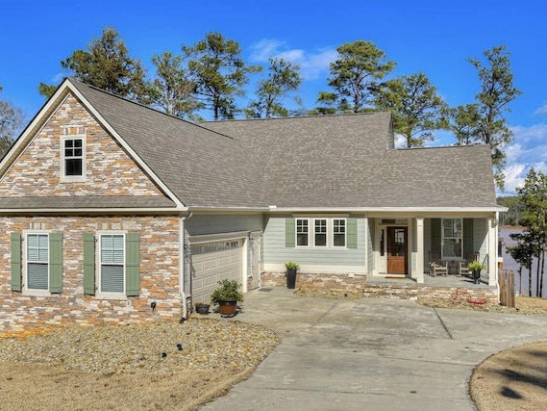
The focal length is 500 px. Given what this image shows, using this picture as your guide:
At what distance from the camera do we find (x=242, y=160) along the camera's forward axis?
22276mm

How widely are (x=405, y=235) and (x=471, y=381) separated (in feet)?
40.7

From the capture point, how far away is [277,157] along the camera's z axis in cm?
2330

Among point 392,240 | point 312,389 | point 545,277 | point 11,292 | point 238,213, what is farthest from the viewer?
point 545,277

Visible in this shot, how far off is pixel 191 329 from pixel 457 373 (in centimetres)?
645

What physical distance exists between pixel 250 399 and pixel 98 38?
35.9 m

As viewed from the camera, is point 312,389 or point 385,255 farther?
point 385,255

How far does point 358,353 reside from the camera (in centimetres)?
1116

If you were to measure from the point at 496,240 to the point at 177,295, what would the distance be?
12025mm

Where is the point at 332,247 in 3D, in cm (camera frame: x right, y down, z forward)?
(233, 168, 1992)

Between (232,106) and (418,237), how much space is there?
85.6ft

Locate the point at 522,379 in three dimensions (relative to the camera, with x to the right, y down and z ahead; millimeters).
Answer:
(4690, 3278, 9525)

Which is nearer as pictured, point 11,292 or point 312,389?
point 312,389

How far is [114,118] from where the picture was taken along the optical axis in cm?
1506

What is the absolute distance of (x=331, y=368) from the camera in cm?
1007

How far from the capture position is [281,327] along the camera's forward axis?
1356cm

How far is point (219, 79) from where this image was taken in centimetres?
4018

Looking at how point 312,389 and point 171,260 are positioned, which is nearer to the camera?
point 312,389

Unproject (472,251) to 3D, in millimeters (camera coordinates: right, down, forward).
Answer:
(8161, 1893, 20699)

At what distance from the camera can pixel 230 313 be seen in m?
14.5

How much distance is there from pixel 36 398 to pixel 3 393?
3.44 feet

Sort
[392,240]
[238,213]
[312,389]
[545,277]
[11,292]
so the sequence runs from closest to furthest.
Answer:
[312,389], [11,292], [238,213], [392,240], [545,277]

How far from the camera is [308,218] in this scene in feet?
66.4
